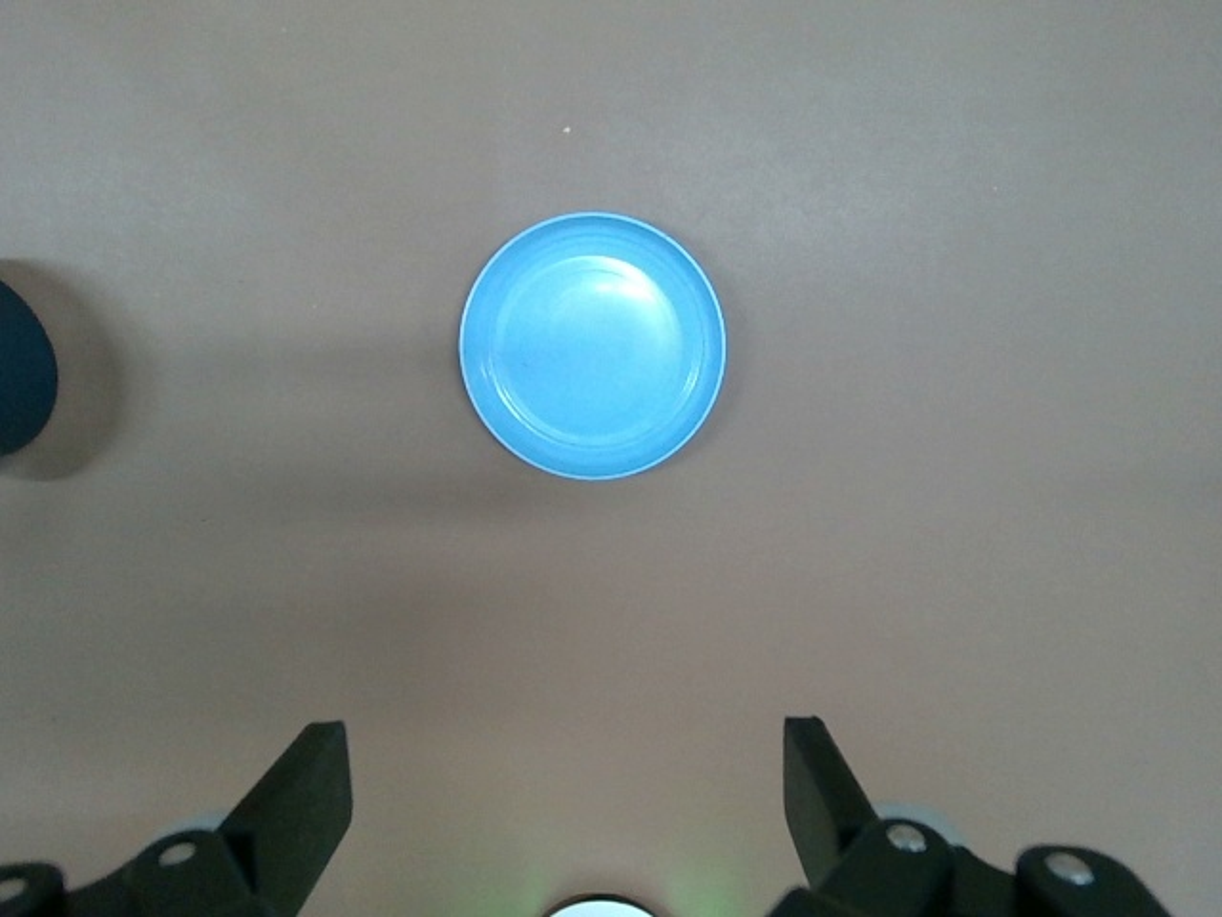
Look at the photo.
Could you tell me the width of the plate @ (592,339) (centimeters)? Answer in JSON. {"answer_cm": 19.7}
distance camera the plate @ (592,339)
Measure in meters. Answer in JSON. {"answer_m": 0.558}
